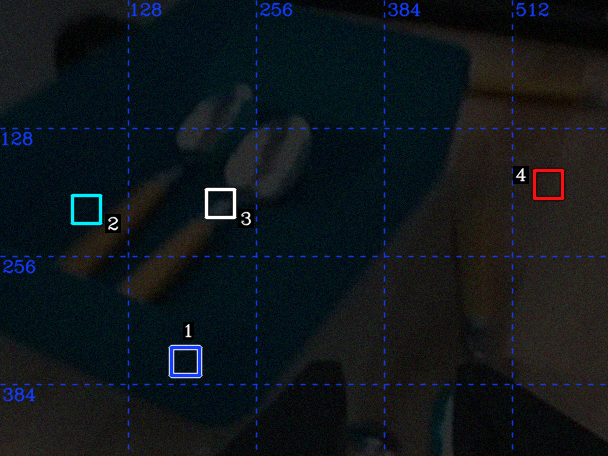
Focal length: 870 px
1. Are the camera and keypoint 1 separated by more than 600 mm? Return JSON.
{"estimate": false}
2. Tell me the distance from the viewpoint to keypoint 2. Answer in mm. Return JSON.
{"estimate_mm": 475}
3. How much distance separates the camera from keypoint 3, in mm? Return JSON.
{"estimate_mm": 473}
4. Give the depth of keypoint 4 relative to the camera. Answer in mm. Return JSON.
{"estimate_mm": 483}
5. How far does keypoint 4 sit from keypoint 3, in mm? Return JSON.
{"estimate_mm": 183}
